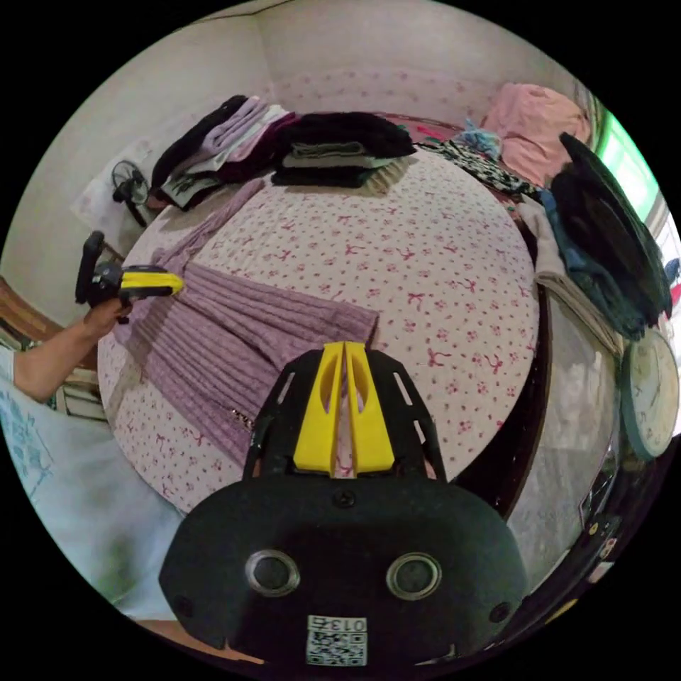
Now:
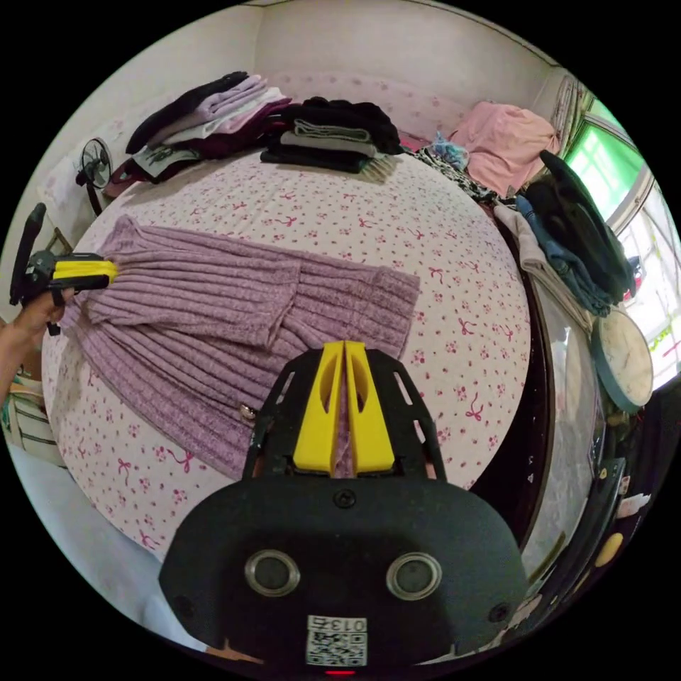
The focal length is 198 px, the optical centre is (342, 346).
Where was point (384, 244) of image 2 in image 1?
[365, 271]
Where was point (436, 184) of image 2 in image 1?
[450, 183]
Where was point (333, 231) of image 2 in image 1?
[318, 262]
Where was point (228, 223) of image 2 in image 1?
[237, 259]
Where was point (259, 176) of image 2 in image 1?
[268, 203]
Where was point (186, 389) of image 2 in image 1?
[201, 395]
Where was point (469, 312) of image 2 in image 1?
[446, 342]
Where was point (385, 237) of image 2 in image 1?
[368, 263]
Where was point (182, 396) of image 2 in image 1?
[199, 400]
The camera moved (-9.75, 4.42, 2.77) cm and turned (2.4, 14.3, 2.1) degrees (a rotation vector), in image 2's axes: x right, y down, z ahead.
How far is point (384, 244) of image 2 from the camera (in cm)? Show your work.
Same point in image 1: (365, 271)
Lens distortion: too large to triangulate
Depth ≈ 24.7 cm
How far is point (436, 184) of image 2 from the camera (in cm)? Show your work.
Same point in image 1: (450, 183)
Lens distortion: too large to triangulate
Depth ≈ 40.1 cm
